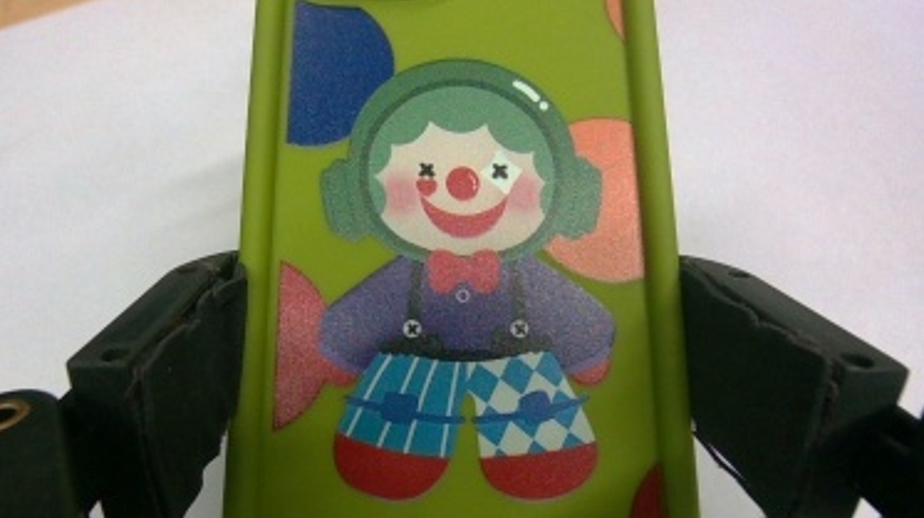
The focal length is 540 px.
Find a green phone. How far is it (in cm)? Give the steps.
Position in the image: (462, 268)
Edges: (248, 267), (675, 267)
Size in the image = 675 - 248 = 427 px
Real size: about 6.6 cm
Depth = focal length * real size / size in the image = 540 * 6.6 / 427 = 8.3 cm
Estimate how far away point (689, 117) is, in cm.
20.0
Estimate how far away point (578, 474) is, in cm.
7.9
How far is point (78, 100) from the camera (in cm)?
24.5
